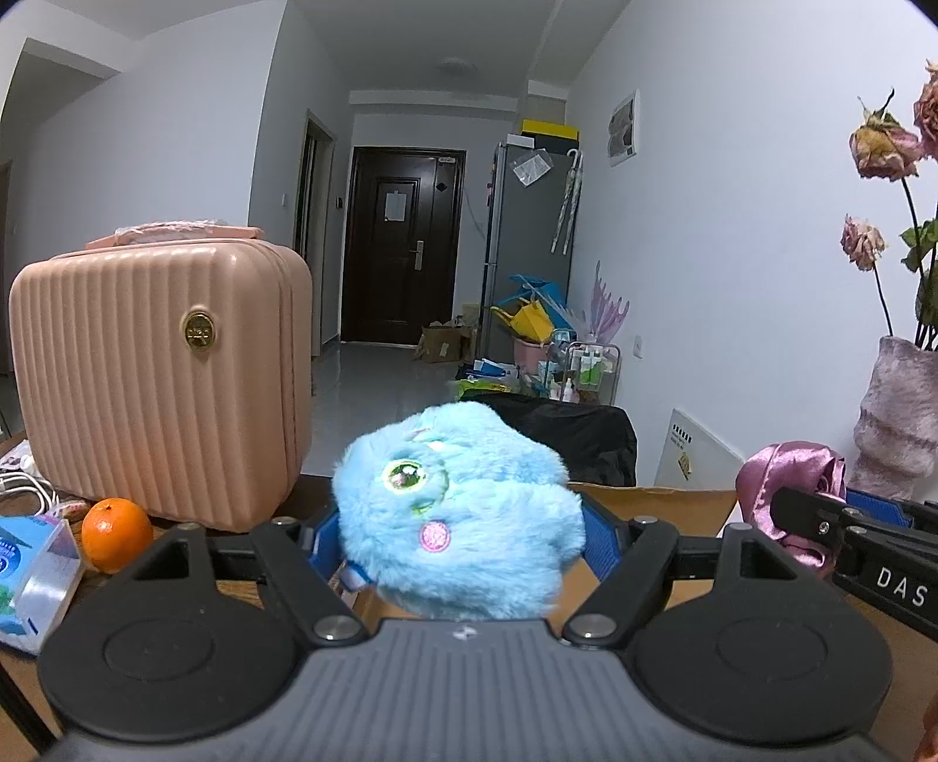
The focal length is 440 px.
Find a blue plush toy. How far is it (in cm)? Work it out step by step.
Pixel: (464, 510)
Edges: (337, 515), (582, 508)
Size in pixels = √((582 − 337)² + (515 − 508)²) = 245 px
Physical size ≈ 7.2 cm
Depth = focal length × physical size / size in pixels = 440 × 7.2 / 245 = 12.9 cm
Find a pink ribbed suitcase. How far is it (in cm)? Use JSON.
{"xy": [159, 381], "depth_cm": 26.2}
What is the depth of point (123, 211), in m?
2.010
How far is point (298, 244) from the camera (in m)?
3.155
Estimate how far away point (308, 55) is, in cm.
230.3
